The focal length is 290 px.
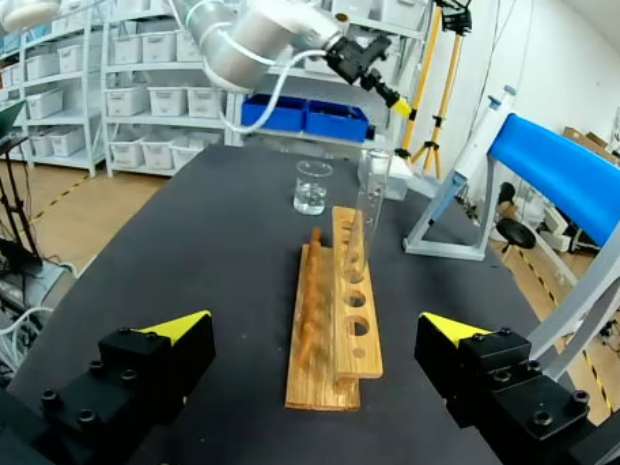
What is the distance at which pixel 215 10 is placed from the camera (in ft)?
1.30

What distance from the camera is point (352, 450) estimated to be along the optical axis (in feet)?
0.65

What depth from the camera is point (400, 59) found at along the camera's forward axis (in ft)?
5.61

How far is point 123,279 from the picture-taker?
1.053ft

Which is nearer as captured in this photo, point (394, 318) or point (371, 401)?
point (371, 401)

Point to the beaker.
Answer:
(312, 185)

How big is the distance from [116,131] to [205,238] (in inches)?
95.94

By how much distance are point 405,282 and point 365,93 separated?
7.082 feet

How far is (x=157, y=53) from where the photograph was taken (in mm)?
1543

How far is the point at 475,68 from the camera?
75.14 inches

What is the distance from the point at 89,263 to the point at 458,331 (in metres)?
1.74

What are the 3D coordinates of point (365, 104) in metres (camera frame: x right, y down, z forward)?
(0.459, -1.073, 2.205)

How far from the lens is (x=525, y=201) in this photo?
7.114 feet

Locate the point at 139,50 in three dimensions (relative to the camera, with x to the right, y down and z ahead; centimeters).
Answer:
(-130.2, -133.7, 155.2)

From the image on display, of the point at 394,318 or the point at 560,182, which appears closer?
the point at 560,182

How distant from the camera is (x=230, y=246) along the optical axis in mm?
417

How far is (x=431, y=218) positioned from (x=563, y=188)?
0.21m

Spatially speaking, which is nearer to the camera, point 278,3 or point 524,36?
point 278,3
